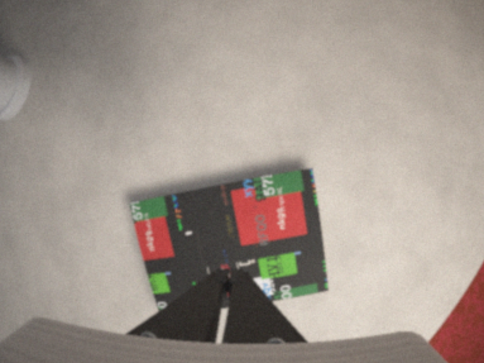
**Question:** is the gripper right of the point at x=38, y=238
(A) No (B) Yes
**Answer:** B

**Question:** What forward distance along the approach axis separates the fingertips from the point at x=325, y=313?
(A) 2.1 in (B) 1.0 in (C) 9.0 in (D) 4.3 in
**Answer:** D

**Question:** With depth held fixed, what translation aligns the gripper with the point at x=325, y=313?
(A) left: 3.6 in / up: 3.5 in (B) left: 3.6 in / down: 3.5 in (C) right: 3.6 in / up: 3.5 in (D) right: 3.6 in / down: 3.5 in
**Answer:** D

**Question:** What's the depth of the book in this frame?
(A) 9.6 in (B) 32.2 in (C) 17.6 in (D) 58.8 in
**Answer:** A

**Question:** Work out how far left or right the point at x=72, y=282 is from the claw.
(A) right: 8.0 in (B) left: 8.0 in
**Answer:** B

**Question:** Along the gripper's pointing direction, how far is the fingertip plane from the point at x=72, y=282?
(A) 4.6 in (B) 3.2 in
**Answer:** A

